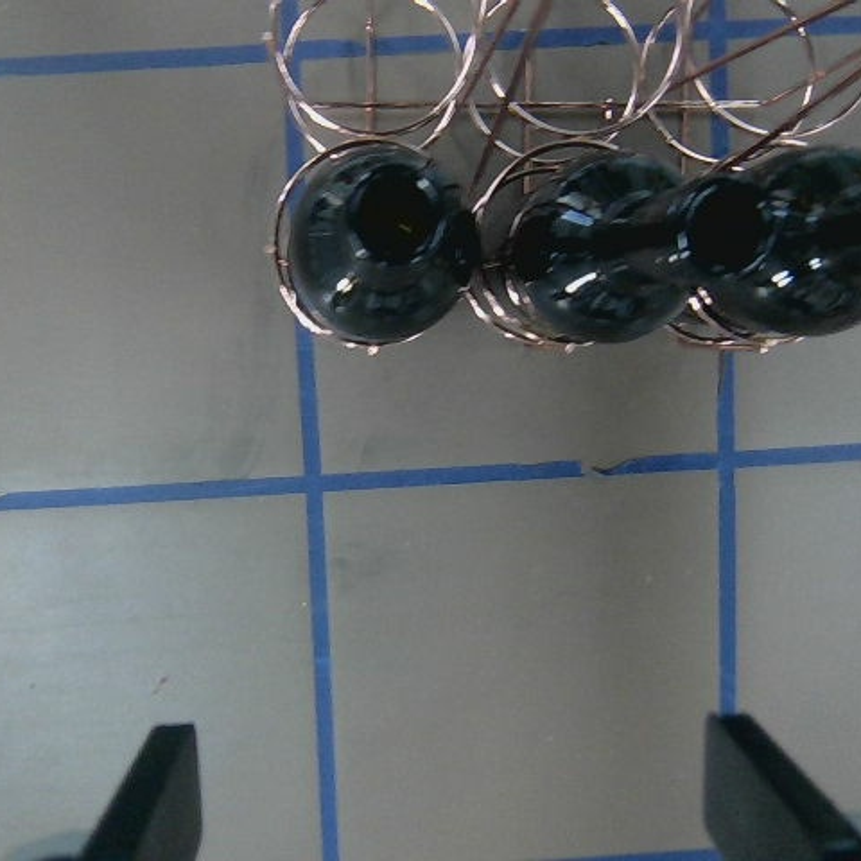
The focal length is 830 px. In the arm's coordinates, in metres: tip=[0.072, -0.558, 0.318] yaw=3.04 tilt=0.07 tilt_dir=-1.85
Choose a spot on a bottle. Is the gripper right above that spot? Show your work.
Bottle: pixel (382, 228)
Spot straight below the gripper: (401, 516)
Offset right in the picture ≈ -0.011 m
Offset up in the picture ≈ 0.125 m
Picture right, in the arm's axes = (cos(yaw), sin(yaw)) = (cos(3.04), sin(3.04)) = (-0.995, 0.101)
Picture up, in the arm's axes = (-sin(yaw), cos(yaw)) = (-0.101, -0.995)
Move = offset right × picture right + offset up × picture up = -0.011 × (-0.995, 0.101) + 0.125 × (-0.101, -0.995) = (-0.002, -0.125) m
New position = tip + move = (0.072, -0.558) + (-0.002, -0.125) = (0.070, -0.683) m
Distance to move = √((-0.002)² + (-0.125)²) = 0.125 m
Lined up (within 0.02 m)? 0.125 ≥ 0.02, so no
